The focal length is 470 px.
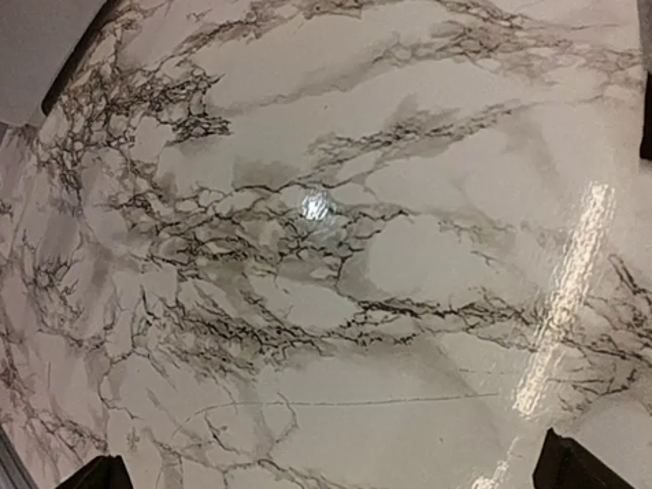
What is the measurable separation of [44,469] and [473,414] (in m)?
0.410

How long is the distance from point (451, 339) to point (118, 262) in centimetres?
27.3

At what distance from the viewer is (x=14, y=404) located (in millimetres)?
426

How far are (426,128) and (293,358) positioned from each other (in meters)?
0.145

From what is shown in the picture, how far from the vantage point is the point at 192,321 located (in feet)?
0.989

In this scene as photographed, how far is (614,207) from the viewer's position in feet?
0.612

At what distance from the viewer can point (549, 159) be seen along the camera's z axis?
0.679ft

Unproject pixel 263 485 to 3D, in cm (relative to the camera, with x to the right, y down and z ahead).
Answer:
(-3.5, 13.8, 24.5)

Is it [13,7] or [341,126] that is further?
[13,7]

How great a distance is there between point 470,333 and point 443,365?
2.0 centimetres

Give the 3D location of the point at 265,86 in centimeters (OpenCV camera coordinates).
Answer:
(-4.3, -11.0, 31.7)

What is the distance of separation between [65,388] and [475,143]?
0.389 metres

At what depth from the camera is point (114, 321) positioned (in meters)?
0.349

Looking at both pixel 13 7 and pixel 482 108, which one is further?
pixel 13 7

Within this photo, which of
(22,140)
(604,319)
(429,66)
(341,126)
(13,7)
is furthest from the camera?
(22,140)

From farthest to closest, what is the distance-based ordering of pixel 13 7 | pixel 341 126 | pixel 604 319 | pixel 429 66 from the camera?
1. pixel 13 7
2. pixel 341 126
3. pixel 429 66
4. pixel 604 319

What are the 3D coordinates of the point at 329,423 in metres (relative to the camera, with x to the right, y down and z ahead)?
(0.002, 0.094, 0.235)

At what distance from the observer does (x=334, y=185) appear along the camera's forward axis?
0.877 ft

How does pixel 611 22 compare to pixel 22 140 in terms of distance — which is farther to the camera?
pixel 22 140

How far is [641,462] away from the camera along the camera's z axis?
0.508ft

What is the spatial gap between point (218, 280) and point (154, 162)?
0.134 m

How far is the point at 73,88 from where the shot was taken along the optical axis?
504 mm

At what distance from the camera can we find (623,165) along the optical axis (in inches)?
7.38
